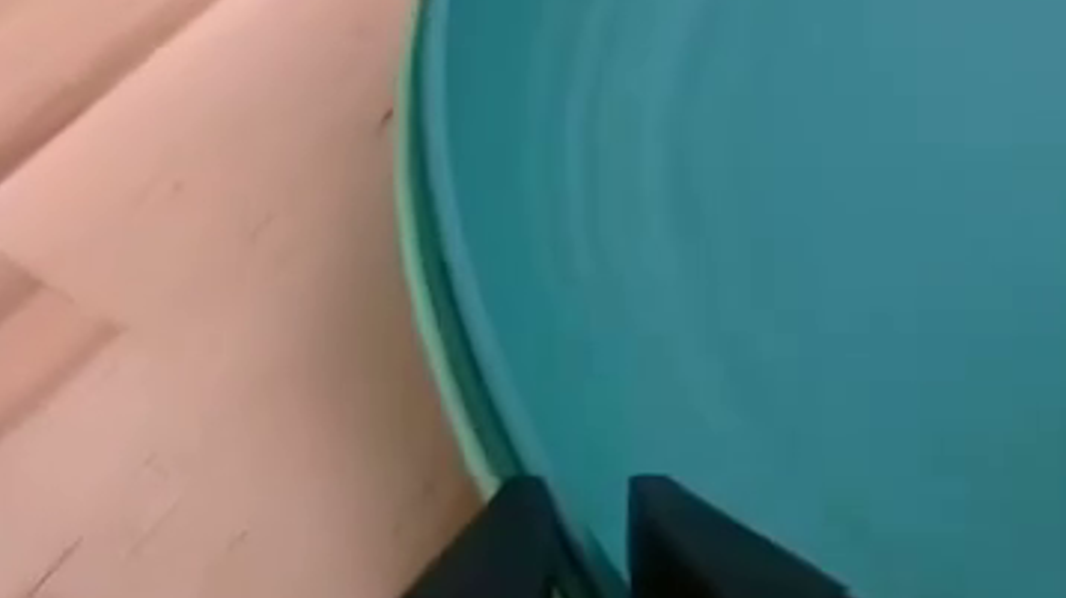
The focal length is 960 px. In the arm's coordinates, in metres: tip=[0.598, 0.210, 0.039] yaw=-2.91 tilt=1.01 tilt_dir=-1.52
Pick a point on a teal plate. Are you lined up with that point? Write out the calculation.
Teal plate: pixel (936, 96)
Spot straight below the gripper: (582, 518)
Gap right in the picture ~ 0.070 m
Gap up in the picture ~ 0.087 m
Picture right, in the arm's axes = (cos(yaw), sin(yaw)) = (cos(-2.91), sin(-2.91)) = (-0.973, -0.230)
Picture up, in the arm's axes = (-sin(yaw), cos(yaw)) = (0.230, -0.973)
Move = gap right * picture right + gap up * picture up = 0.070 * (-0.973, -0.230) + 0.087 * (0.230, -0.973) = (-0.048, -0.101) m
Goal = tip + move = (0.598, 0.210) + (-0.048, -0.101) = (0.550, 0.109) m
Length of the move = sqrt((-0.048)**2 + (-0.101)**2) = 0.112 m
Lined up (within 0.02 m)? 0.112 >= 0.02, so no
